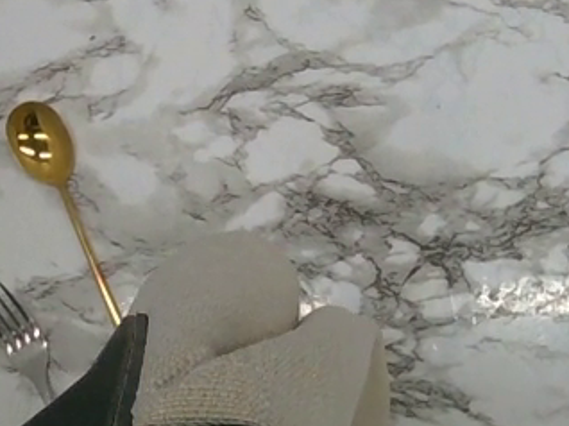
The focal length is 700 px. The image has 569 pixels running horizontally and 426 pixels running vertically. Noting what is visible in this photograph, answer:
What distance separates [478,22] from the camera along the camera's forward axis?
459 mm

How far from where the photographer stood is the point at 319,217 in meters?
0.438

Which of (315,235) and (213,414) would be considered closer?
(213,414)

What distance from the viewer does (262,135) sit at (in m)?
0.448

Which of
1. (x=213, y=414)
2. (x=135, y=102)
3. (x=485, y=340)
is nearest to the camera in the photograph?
(x=213, y=414)

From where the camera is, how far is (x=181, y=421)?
8.8 cm

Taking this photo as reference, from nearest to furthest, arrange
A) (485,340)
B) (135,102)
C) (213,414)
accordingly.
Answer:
(213,414) → (485,340) → (135,102)

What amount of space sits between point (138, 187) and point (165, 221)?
0.094 ft

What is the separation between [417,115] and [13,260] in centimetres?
27.2

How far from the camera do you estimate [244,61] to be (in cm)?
45.8

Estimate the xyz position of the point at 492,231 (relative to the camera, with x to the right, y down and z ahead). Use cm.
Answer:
(12.1, 1.2, 43.4)

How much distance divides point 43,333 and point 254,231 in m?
0.149

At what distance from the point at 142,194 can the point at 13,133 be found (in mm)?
91

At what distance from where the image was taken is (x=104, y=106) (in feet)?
1.492

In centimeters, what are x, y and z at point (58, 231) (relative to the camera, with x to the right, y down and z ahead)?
(-14.6, 1.2, 43.9)

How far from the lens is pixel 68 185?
0.445 meters

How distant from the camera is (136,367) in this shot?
10.9cm

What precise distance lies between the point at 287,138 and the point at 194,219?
0.077 m

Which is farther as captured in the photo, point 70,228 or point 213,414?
point 70,228

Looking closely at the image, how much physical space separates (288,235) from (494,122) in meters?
0.141

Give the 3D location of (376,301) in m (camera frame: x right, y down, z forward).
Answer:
(0.054, 0.053, 0.427)

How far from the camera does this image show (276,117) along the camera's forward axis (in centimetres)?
45.0
